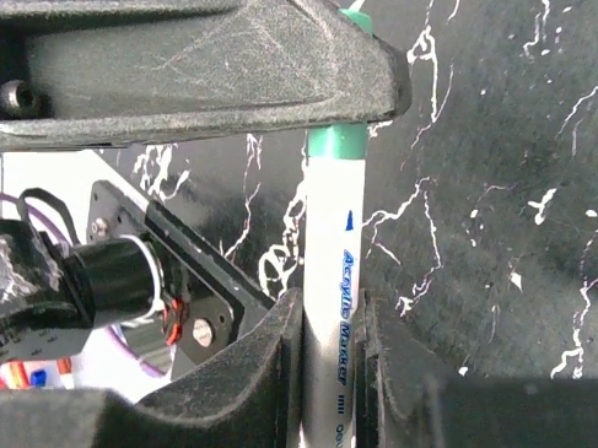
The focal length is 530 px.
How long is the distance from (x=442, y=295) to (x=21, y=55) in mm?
195

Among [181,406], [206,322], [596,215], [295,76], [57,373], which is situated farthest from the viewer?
[57,373]

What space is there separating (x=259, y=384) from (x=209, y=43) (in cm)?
6.6

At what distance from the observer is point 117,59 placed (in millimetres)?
111

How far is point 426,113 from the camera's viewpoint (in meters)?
0.242

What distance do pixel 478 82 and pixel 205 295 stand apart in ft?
0.794

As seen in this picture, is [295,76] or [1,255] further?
[1,255]

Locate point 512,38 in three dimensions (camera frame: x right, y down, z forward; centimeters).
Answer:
(8.7, -7.5, 20.9)

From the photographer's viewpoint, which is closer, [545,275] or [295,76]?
[295,76]

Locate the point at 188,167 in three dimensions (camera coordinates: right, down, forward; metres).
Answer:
(-0.075, -0.039, 0.381)

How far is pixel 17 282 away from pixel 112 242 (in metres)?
0.083

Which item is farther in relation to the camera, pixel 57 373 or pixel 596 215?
pixel 57 373

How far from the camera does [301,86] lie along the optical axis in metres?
0.104

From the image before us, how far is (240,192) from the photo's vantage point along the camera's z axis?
0.345m

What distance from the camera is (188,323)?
0.407m

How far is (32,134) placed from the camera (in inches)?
4.04

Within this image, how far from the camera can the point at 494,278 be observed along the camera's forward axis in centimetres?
22.8

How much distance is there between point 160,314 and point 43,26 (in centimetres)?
33.2

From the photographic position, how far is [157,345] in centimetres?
44.9

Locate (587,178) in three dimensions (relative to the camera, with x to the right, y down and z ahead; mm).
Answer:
(112, -18, 195)

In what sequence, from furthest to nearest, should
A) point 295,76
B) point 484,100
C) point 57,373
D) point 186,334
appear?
point 57,373 > point 186,334 > point 484,100 > point 295,76

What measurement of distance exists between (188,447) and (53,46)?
0.311 feet

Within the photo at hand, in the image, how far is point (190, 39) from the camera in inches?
4.23
